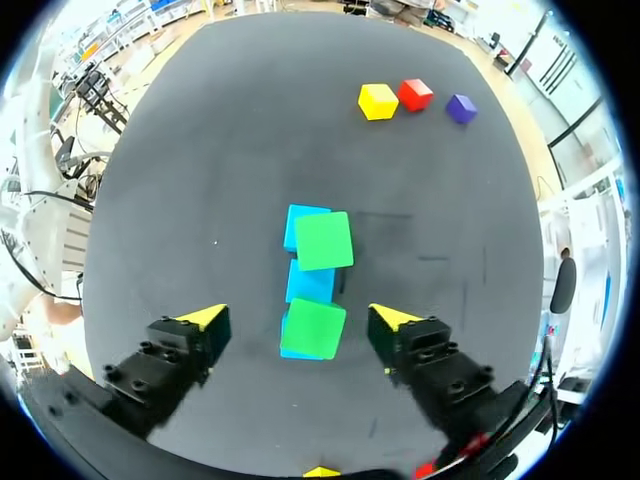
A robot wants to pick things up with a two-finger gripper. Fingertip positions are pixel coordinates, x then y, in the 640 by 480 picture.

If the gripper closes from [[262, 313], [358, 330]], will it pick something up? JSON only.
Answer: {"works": true}

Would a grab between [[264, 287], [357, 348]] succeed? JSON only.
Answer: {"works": true}

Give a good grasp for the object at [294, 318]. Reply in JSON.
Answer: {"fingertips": [[273, 309], [349, 328]]}

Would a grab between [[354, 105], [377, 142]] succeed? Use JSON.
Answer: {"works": false, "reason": "slips"}

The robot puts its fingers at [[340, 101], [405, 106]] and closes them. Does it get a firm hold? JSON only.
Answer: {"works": true}

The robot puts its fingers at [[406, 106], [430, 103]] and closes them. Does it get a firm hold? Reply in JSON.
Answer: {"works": true}

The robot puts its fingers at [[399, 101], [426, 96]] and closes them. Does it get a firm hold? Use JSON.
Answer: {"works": true}

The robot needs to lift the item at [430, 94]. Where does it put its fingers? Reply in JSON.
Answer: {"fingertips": [[394, 103], [435, 101]]}

